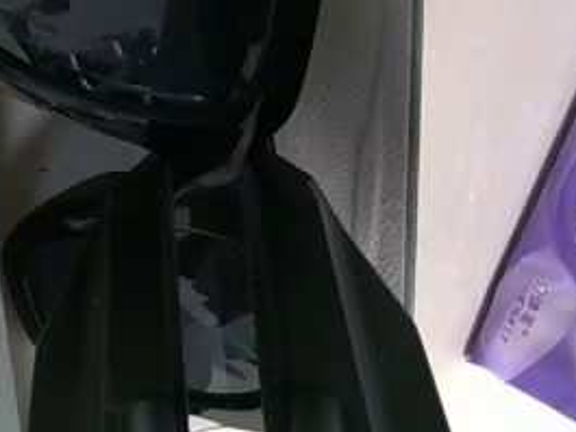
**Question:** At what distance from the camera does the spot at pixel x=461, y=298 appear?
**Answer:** 25.0 centimetres

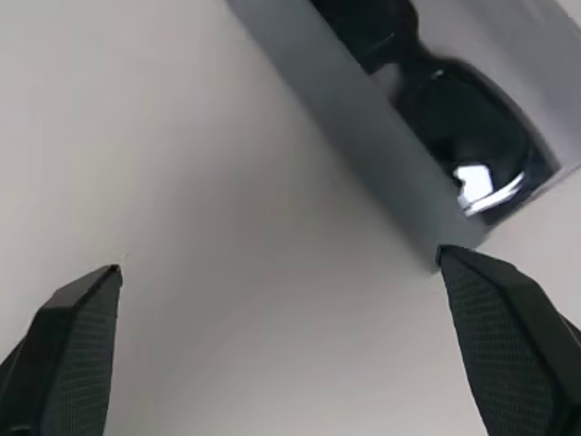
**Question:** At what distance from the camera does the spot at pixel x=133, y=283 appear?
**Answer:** 22.9 centimetres

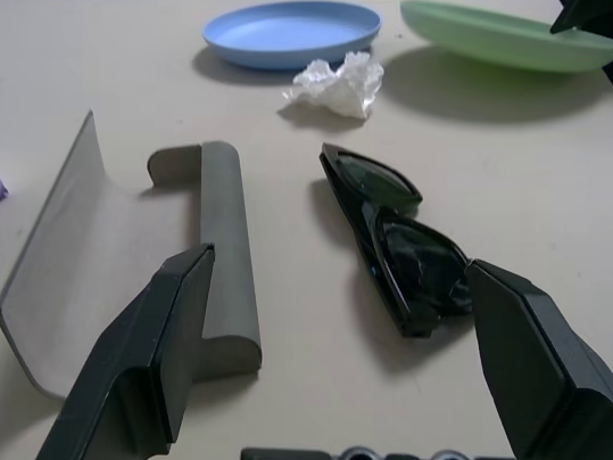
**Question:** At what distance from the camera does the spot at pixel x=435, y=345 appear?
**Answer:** 19.5 centimetres

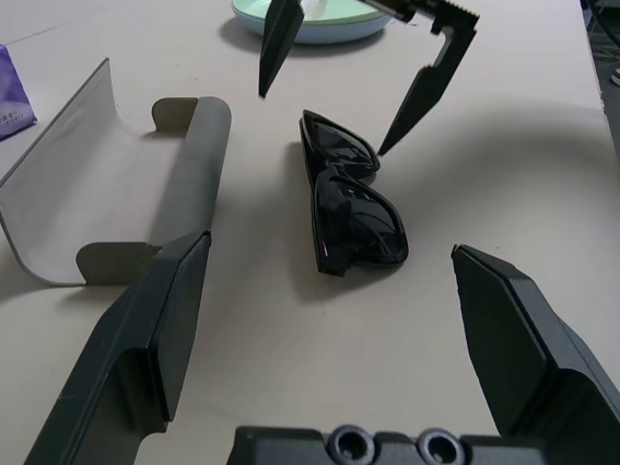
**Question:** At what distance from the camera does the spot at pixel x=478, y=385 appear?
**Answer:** 18.5 centimetres

